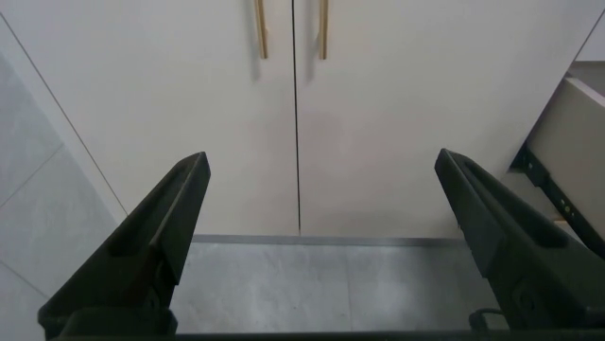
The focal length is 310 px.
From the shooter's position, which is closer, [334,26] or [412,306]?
[334,26]

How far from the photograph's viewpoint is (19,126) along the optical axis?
52.0 centimetres

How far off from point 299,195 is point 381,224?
8.12 inches

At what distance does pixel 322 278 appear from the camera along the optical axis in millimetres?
779

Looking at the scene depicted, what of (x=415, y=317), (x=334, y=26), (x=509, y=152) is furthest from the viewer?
(x=415, y=317)

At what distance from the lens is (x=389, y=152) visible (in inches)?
22.91

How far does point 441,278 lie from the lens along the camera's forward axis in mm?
778

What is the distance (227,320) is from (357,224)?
1.240ft

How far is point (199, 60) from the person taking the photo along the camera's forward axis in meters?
0.487

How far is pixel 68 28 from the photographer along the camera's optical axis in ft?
1.525

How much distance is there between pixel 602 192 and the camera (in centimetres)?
46.0

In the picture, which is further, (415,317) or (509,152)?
(415,317)

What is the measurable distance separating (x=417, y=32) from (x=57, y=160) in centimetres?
68.8

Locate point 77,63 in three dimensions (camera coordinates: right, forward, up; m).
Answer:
(-0.370, 0.502, 0.180)

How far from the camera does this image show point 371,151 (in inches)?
23.03

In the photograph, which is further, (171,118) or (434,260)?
(434,260)

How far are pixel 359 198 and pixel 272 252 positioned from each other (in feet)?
0.977

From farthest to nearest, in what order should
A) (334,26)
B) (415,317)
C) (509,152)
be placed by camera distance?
(415,317)
(509,152)
(334,26)

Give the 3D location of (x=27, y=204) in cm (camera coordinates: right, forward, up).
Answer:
(-48.5, 54.0, -5.4)

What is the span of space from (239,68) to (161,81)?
140 millimetres

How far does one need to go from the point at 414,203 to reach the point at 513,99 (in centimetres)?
26.7

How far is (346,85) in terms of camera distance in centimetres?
50.3

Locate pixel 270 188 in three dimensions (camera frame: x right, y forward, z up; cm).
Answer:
(-6.8, 67.4, -3.3)
